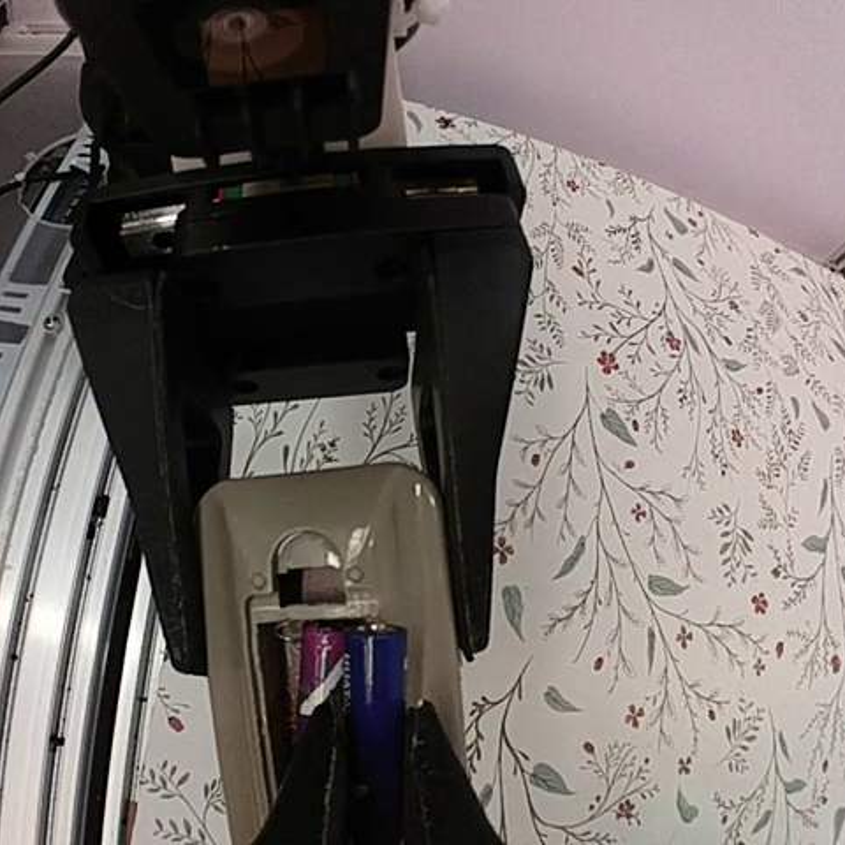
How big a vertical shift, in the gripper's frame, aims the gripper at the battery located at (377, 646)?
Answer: Up 1.8 cm.
